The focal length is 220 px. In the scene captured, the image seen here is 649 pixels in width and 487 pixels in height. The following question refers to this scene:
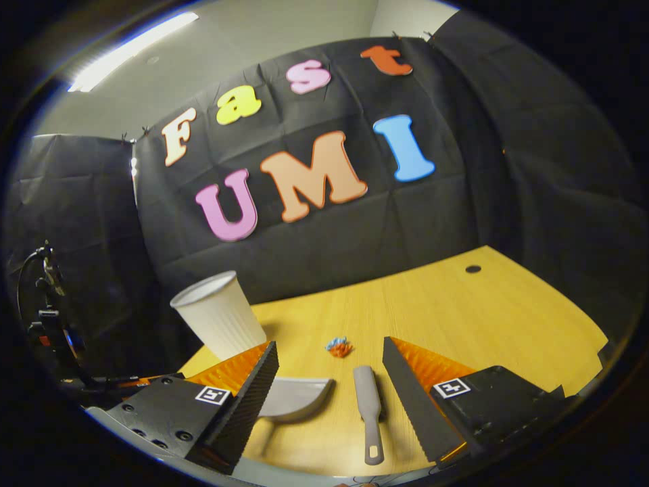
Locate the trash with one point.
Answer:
(339, 346)

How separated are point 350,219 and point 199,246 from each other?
0.738 metres

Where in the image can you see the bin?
[220, 323]

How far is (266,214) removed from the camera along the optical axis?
88.2 centimetres

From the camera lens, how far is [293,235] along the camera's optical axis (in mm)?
889

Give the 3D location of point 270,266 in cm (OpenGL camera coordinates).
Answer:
(-23.7, -11.2, -93.3)

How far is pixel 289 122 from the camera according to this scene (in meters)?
0.779

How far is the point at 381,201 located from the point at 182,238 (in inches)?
38.53

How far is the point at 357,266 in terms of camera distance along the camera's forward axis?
893mm

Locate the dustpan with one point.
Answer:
[296,398]

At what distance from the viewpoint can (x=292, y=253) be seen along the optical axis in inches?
35.78

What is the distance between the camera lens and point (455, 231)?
81.0 centimetres

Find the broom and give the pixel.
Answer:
[369, 405]

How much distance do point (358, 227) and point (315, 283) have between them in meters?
0.329

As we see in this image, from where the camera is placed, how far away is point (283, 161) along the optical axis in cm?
82.2

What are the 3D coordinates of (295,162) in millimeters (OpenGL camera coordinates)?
(-116, 370, -819)

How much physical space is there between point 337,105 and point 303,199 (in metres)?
0.488

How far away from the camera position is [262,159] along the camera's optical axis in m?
0.828
